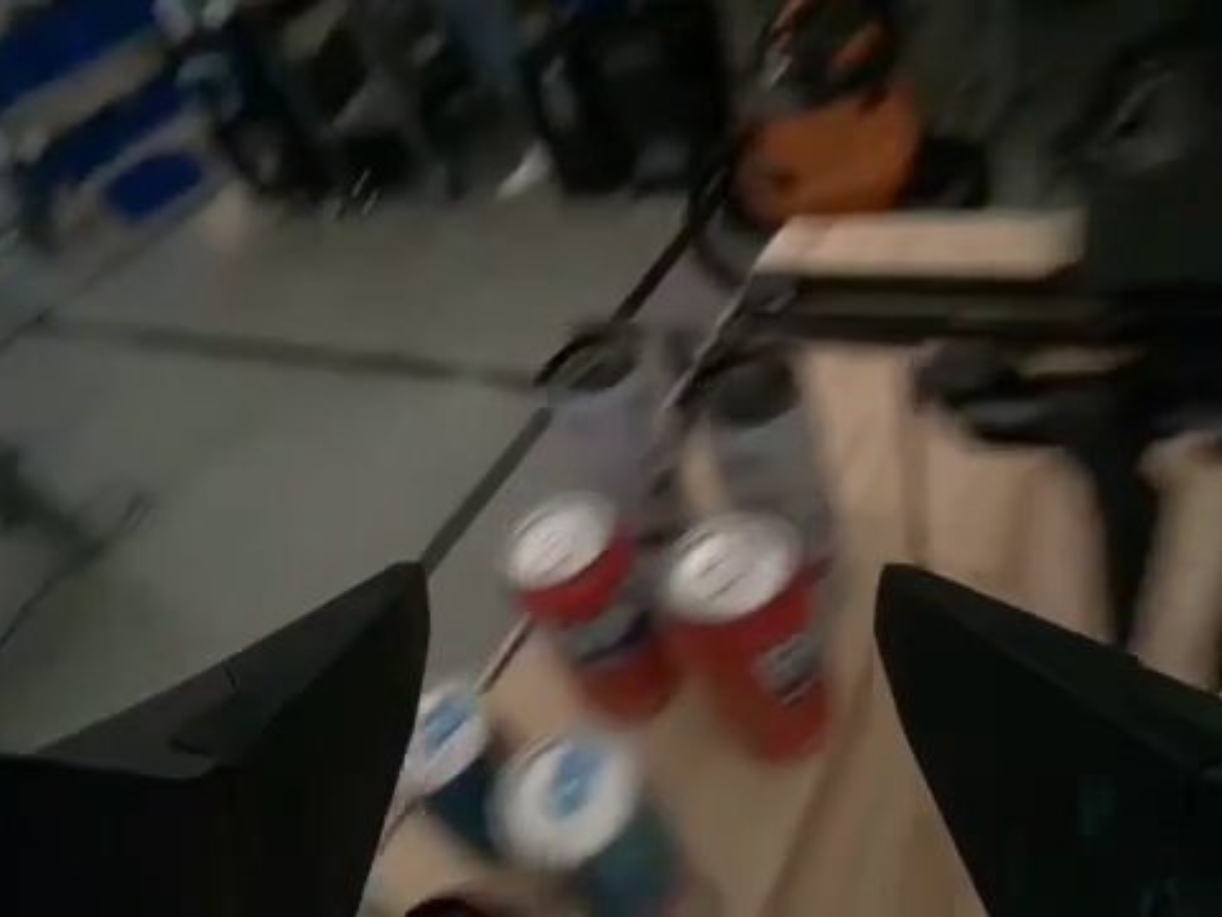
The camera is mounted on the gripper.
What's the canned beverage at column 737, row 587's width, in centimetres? 5.7
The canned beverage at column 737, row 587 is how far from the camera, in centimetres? 33.7
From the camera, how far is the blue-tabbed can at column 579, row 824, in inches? 10.8
